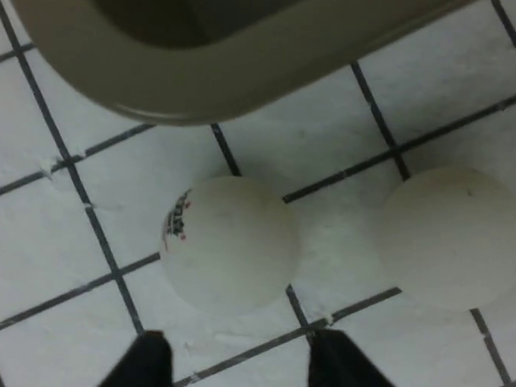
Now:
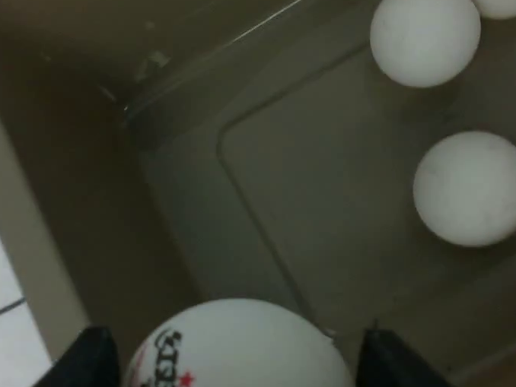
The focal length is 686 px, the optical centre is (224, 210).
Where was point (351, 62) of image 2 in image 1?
out of view
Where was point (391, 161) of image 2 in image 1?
out of view
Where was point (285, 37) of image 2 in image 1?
out of view
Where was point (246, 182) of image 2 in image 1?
out of view
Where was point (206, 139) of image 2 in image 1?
out of view
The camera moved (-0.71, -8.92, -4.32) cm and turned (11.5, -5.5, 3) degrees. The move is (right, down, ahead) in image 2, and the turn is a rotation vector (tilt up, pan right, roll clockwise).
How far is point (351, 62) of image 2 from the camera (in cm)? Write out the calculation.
In image 1: out of view, so can't triangulate
Depth ≈ 28.8 cm
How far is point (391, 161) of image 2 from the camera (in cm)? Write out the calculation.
In image 1: out of view, so can't triangulate
Depth ≈ 27.6 cm
